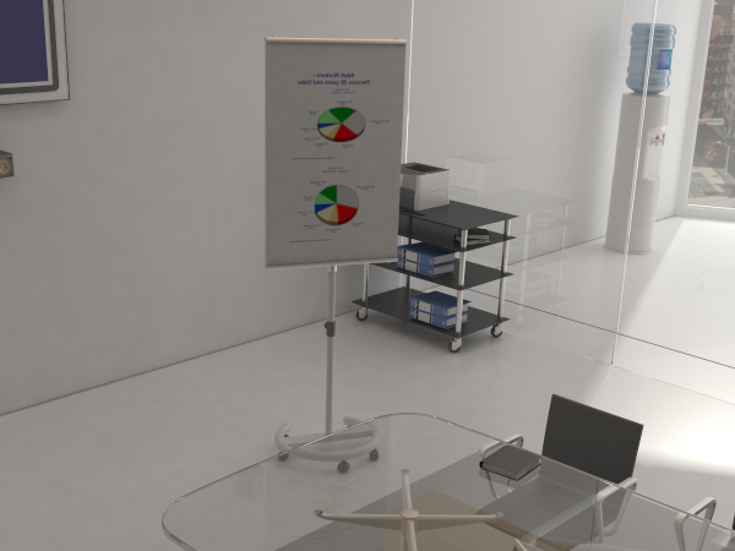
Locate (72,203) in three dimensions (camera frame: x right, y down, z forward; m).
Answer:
(-1.59, -0.38, 6.01)

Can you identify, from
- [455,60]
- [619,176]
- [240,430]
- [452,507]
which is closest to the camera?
[452,507]

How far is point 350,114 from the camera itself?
5118 millimetres

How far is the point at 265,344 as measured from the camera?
23.4 feet

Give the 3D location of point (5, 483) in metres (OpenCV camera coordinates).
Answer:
(-1.73, 0.99, 5.23)

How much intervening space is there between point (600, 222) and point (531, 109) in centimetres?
87

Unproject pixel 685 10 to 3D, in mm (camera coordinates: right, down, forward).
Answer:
(1808, -1505, 6202)

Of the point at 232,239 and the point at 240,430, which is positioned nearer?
the point at 240,430

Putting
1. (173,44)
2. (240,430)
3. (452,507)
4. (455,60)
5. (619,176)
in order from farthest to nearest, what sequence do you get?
(455,60), (619,176), (173,44), (240,430), (452,507)

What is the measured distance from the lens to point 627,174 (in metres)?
6.65

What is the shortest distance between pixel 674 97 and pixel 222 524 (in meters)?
4.08

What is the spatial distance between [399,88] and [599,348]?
2667mm

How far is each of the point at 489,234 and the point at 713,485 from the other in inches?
91.4

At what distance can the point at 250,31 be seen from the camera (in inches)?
262

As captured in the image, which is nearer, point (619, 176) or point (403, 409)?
point (403, 409)

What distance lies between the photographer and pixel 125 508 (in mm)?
5016

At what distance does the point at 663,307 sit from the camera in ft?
21.8

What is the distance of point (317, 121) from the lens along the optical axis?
5.08 m

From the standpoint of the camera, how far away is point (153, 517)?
4.95m

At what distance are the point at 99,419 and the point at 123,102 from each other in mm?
1741

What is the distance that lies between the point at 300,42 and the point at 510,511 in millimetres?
2388

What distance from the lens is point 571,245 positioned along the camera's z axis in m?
7.03

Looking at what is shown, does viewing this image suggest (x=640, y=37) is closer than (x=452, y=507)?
No
